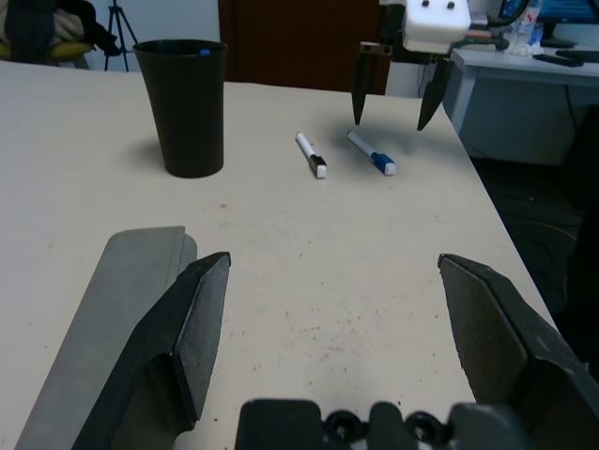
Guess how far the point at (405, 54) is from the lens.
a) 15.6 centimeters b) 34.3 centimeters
b

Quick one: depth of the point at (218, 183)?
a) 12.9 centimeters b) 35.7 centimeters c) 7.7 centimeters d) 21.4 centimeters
b

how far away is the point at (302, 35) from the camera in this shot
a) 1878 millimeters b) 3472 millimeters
a

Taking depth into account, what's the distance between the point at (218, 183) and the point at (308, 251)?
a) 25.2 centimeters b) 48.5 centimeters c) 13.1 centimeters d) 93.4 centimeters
c

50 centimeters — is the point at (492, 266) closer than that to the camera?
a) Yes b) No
a

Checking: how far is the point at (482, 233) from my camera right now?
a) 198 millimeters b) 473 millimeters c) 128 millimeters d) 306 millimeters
d

